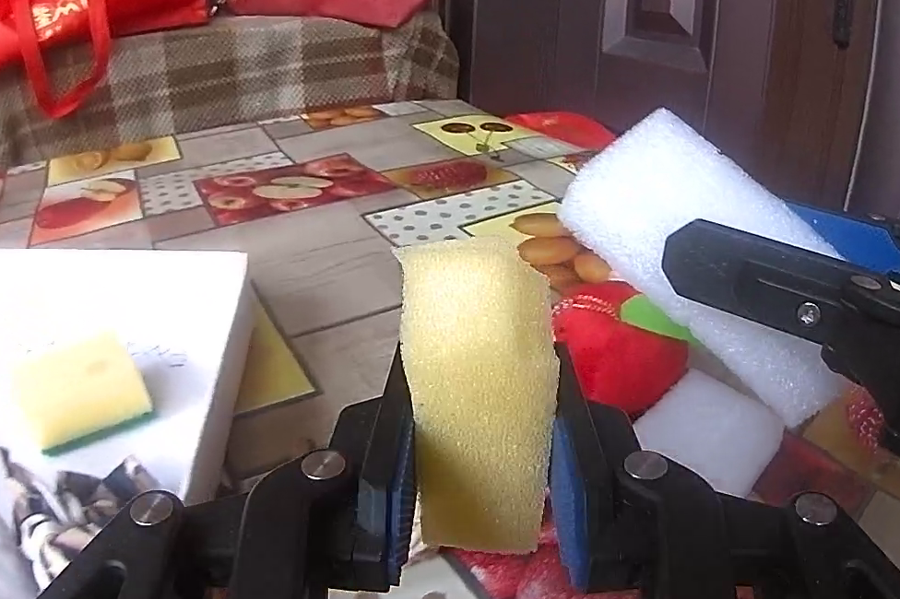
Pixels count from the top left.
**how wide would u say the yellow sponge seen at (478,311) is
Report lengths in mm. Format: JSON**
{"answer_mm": 25}

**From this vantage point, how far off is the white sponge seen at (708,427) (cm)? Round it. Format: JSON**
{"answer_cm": 20}

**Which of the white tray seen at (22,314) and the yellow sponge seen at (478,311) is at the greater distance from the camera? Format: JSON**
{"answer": "white tray"}

